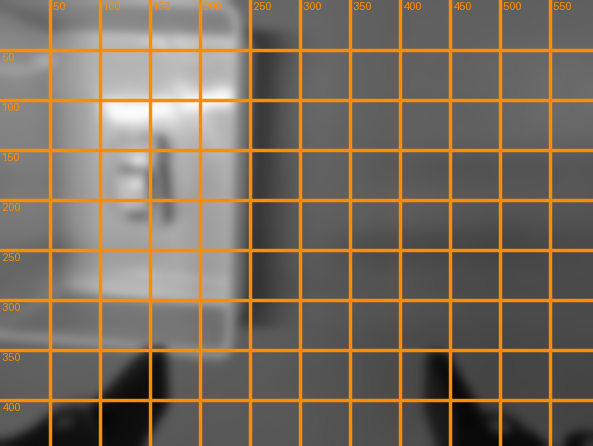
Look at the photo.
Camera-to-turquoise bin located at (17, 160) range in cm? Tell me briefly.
Estimated at 45.2 cm.
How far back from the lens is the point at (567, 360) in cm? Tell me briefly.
Somewhere near 49.0 cm.
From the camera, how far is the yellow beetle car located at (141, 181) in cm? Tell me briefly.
Close to 47.0 cm.
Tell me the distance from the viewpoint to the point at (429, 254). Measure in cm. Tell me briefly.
Roughly 48.4 cm from the viewpoint.
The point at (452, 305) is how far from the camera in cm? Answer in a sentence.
That's 49.3 cm.
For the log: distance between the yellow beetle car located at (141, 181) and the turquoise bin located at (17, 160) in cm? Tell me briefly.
Approximately 11.8 cm.
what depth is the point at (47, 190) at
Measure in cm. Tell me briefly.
Roughly 49.6 cm from the viewpoint.
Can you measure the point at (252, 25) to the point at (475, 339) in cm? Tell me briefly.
About 42.8 cm, straight-line.
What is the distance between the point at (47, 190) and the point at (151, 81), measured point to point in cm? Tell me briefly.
Estimated: 16.6 cm.
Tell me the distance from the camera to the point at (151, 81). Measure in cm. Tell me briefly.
About 48.2 cm from the camera.
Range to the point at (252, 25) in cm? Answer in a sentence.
The depth is 45.6 cm.
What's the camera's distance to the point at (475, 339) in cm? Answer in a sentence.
The point at (475, 339) sits about 49.8 cm away.
